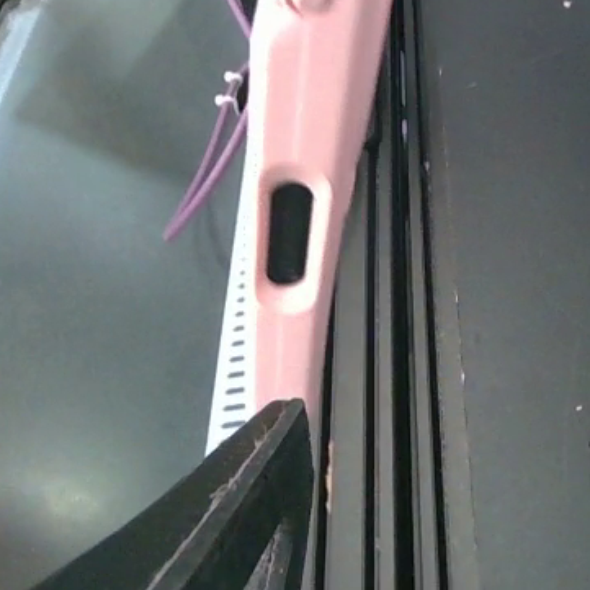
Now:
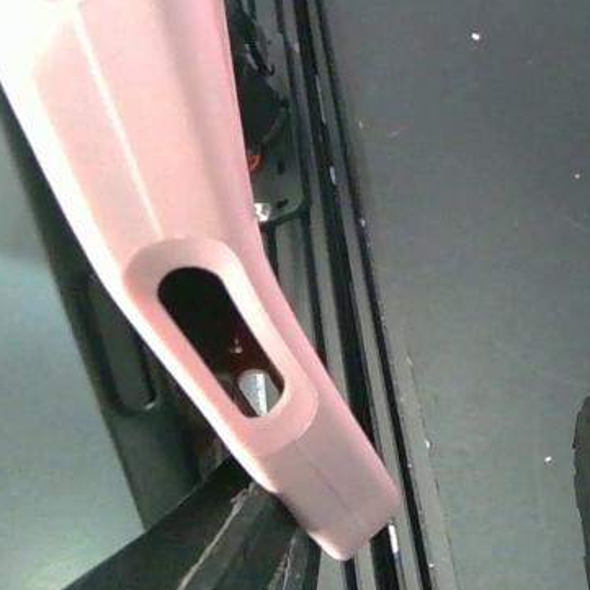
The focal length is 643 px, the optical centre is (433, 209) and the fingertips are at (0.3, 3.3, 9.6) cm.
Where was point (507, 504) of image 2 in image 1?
[532, 444]
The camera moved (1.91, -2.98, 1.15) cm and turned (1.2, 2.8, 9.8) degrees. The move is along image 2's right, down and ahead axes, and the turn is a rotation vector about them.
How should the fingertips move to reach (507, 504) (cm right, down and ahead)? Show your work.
Same point in image 1: (532, 444)
Lens distortion: small
Corrected for the turn = (532, 444) rotated by (-1.2, -2.8, -9.8) degrees = (540, 440)
Shift in y = 440 - 504 = -64 px
Pixels from centre = 440 - 209 = 231 px
Depth = (focal length * move down - pixels from centre * move ahead) / shift = (643 * (-2.98) - 231 * 1.15) / (-64) = (-1916.14 - 265.65) / (-64) = -2181.79 / (-64) = 34.1 cm
Right of the camera = (x - centre x) * depth / focal length = (507 - 433) * 34.1 / 643 = 3.9 cm
Down from the camera = (y - centre y) * depth / focal length = (504 - 209) * 34.1 / 643 = 15.6 cm
From the fingertips = (right, down, depth) - fingertips = (3.9, 15.6, 34.1) - (0.3, 3.3, 9.6) = (3.6, 12.3, 24.5) cm
If I closed now, would that point be between the fingertips? no
